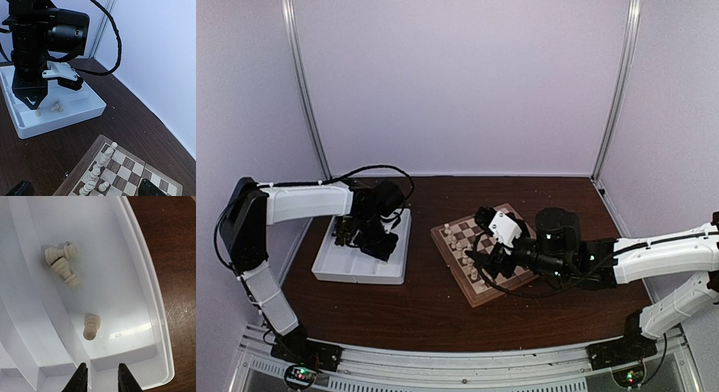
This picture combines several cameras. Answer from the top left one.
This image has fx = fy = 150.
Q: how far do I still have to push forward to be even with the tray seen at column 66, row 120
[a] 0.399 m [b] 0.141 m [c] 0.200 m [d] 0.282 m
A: d
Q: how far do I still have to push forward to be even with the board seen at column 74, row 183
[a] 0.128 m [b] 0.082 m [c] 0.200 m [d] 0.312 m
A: a
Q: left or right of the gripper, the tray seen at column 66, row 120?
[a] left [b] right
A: a
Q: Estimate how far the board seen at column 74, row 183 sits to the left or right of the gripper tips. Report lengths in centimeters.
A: 1.8 cm to the left
